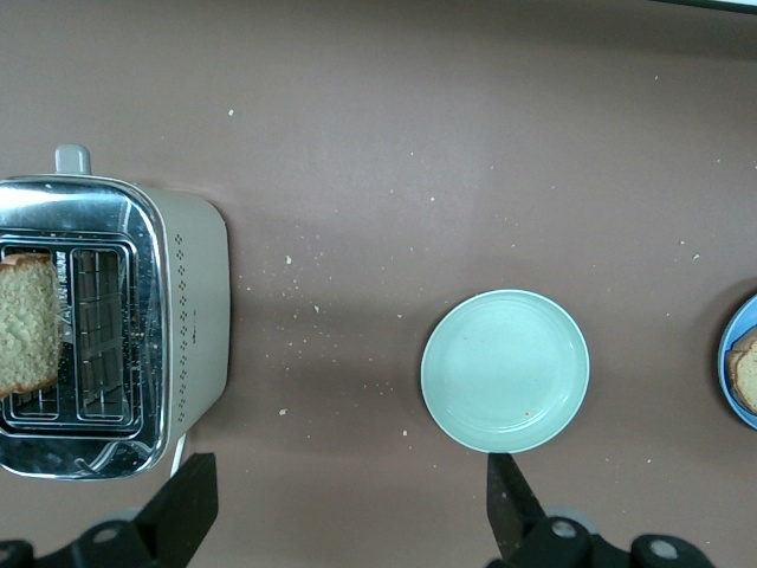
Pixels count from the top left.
To remove the toaster from the shot by discarding one half, left or right, which half goes?
(1) left (2) right
Answer:
(1) left
Is the toaster closer to the image's right edge than to its left edge?
(1) no (2) yes
Answer:
(1) no
